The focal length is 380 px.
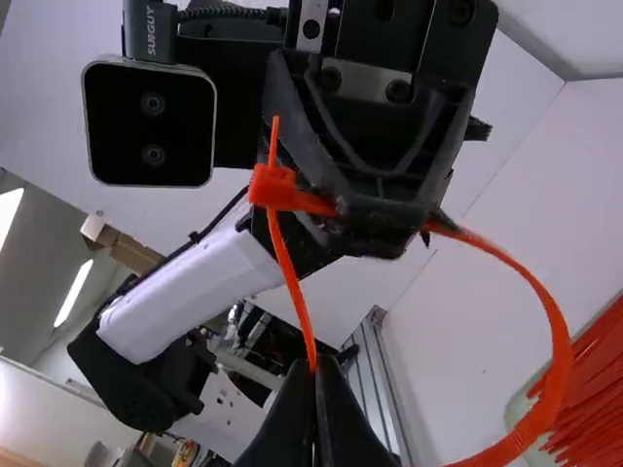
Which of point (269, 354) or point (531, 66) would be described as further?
point (269, 354)

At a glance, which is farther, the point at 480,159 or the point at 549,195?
the point at 480,159

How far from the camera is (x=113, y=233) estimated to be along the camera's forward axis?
9.393ft

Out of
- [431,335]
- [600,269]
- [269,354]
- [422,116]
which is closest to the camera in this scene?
[422,116]

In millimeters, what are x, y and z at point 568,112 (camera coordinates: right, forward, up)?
(480, 710, 236)

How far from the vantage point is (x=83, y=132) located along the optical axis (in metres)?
0.783

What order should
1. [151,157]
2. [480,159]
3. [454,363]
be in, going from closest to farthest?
[151,157]
[454,363]
[480,159]

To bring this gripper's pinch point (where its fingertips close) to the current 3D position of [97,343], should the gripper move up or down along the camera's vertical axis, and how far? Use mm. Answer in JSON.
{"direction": "down", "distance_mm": 53}

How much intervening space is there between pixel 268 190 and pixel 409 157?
0.036 m

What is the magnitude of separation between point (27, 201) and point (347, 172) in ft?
12.144

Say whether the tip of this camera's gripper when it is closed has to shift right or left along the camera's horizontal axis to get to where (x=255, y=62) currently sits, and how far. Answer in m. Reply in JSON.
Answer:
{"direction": "left", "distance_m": 0.023}

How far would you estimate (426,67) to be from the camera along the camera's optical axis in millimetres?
121

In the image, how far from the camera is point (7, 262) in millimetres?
3082

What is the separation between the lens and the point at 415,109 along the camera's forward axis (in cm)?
11.5

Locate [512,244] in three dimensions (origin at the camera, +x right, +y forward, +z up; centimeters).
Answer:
(34.4, 65.4, -1.1)

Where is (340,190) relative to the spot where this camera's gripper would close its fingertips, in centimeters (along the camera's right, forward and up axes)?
(0.4, -2.3, 4.4)

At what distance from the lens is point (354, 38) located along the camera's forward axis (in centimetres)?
12.3

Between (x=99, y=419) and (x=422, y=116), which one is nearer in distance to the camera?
(x=422, y=116)

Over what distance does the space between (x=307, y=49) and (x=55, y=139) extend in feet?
2.807

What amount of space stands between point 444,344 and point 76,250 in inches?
170.00

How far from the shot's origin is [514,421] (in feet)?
1.550

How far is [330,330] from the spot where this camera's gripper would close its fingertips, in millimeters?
880

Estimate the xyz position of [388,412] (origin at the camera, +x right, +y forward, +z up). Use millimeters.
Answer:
(131, 655, -300)

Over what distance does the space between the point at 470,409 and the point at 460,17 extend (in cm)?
56.5

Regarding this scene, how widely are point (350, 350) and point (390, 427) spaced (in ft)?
0.854

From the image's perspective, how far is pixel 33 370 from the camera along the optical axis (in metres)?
3.580

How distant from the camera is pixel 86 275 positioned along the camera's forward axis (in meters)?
4.367
